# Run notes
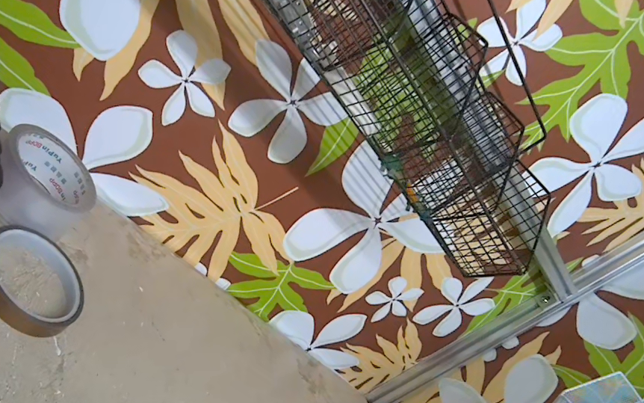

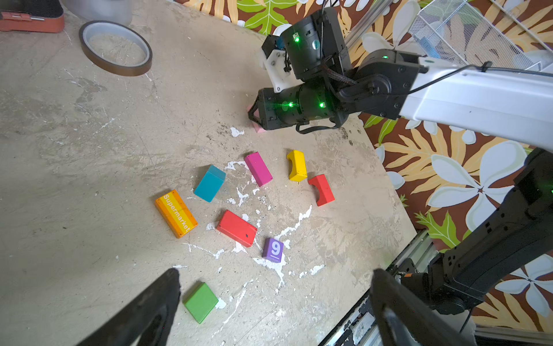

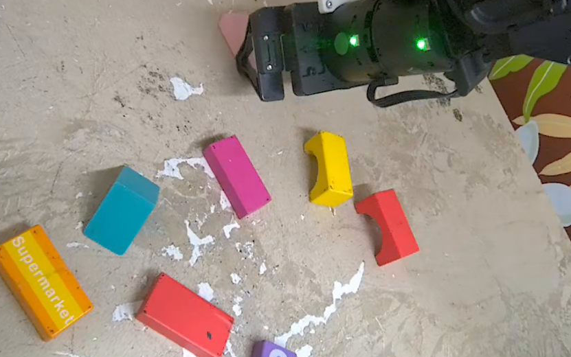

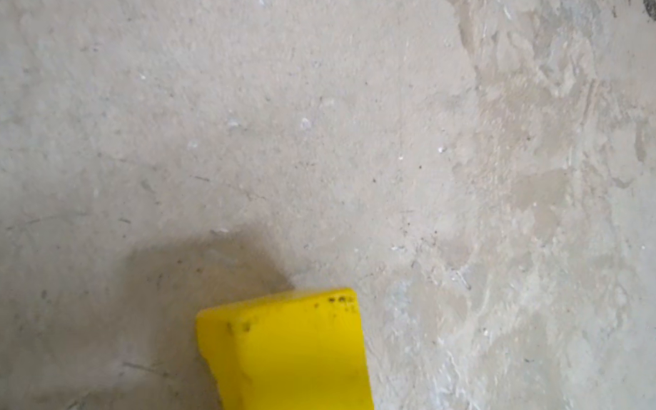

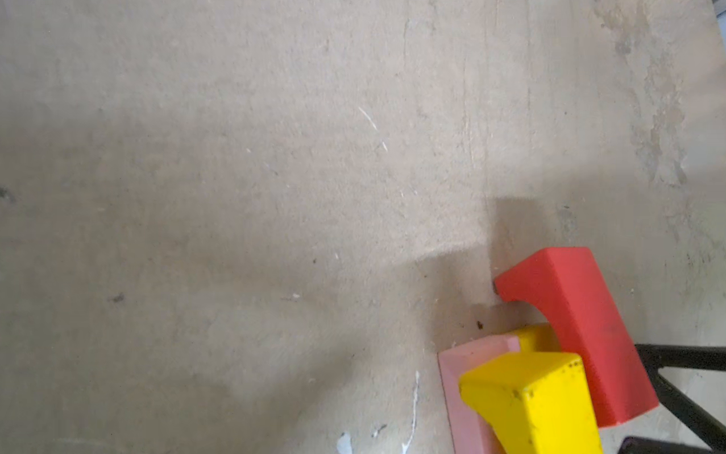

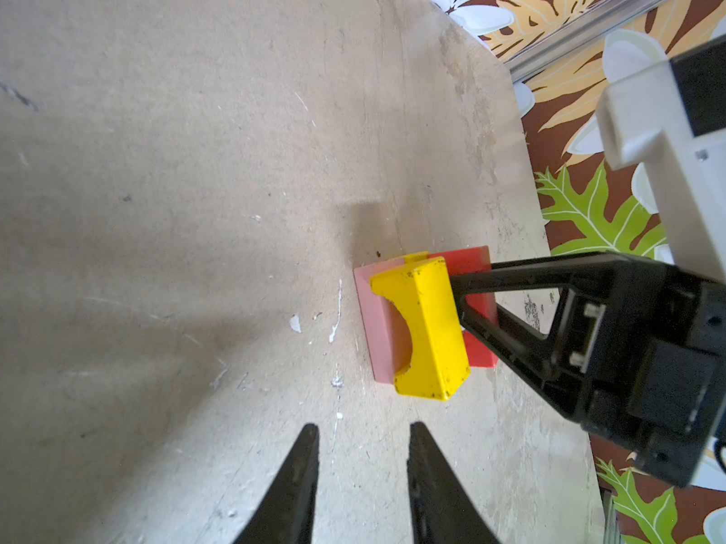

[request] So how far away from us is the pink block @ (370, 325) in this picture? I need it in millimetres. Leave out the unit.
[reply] 164
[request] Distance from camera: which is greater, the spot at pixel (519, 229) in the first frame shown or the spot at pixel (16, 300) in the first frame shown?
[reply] spot at pixel (519, 229) in the first frame shown
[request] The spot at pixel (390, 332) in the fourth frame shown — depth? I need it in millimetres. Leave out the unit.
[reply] 143
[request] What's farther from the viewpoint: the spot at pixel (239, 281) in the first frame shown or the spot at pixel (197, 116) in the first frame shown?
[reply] spot at pixel (239, 281) in the first frame shown
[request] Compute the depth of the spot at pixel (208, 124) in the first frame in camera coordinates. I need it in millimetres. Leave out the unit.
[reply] 590
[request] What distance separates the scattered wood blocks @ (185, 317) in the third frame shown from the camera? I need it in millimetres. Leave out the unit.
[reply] 299
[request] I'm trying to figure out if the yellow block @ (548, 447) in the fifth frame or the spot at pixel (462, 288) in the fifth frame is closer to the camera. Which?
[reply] yellow block @ (548, 447) in the fifth frame
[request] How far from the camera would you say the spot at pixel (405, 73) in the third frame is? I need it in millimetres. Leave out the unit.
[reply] 316
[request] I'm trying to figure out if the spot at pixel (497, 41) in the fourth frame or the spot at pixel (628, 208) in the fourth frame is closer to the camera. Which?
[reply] spot at pixel (497, 41) in the fourth frame
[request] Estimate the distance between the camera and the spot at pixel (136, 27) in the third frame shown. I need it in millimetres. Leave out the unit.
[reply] 389
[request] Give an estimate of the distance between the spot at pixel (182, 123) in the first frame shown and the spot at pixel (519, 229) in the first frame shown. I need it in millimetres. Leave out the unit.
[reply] 517
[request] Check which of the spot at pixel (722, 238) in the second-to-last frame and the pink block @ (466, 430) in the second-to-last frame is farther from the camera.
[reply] spot at pixel (722, 238) in the second-to-last frame
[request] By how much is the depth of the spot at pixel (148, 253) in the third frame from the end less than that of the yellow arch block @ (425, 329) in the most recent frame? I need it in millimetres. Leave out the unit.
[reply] 21
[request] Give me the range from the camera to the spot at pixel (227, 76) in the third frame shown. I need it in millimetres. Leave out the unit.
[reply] 426
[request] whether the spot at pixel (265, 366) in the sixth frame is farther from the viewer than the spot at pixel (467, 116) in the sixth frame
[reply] nope
